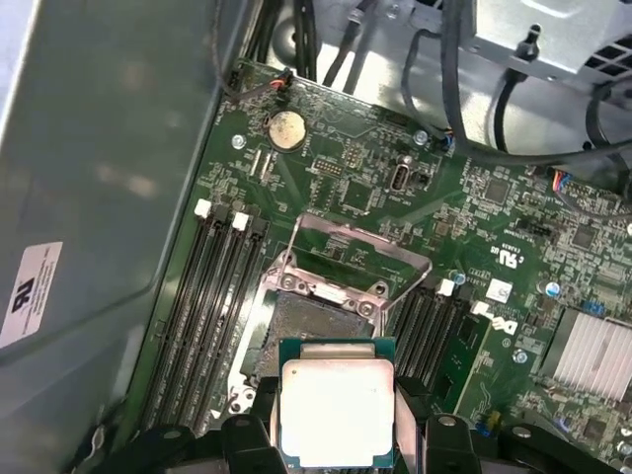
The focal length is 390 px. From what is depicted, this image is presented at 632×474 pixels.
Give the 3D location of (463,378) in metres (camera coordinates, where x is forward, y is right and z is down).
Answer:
(0.200, 0.077, 0.070)

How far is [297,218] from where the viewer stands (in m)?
0.219

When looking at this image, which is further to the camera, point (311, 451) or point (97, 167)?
point (311, 451)

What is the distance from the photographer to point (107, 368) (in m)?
0.198

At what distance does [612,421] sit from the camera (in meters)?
0.236

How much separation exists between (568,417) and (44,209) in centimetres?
28.5

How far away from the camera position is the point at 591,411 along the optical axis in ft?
0.772

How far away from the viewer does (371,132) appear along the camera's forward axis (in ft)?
0.717

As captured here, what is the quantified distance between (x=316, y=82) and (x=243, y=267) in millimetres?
115

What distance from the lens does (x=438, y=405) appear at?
214 mm

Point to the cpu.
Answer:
(338, 410)

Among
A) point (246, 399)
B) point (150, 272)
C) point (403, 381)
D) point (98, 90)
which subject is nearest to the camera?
point (98, 90)

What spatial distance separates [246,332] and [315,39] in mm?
173

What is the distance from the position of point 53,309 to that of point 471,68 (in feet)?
0.789

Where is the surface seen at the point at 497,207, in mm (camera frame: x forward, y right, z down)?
(223, 105, -20)

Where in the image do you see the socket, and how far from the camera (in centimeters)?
(300, 320), 22.4 centimeters

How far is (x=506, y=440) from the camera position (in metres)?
0.105

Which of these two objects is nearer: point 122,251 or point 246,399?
point 122,251

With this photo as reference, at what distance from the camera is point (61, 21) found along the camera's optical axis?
0.273 ft
